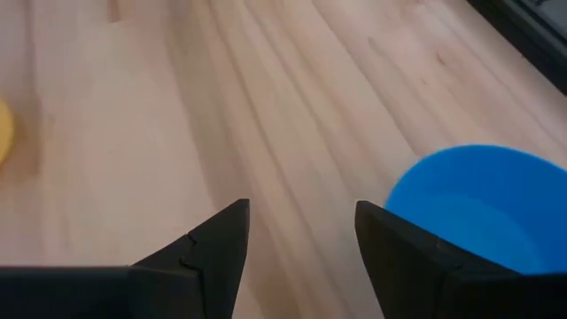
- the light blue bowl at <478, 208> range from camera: 17.8 cm
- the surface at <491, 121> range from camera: 22.1 cm
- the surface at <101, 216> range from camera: 19.5 cm
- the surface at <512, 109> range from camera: 22.6 cm
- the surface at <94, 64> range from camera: 25.2 cm
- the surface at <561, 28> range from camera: 23.2 cm
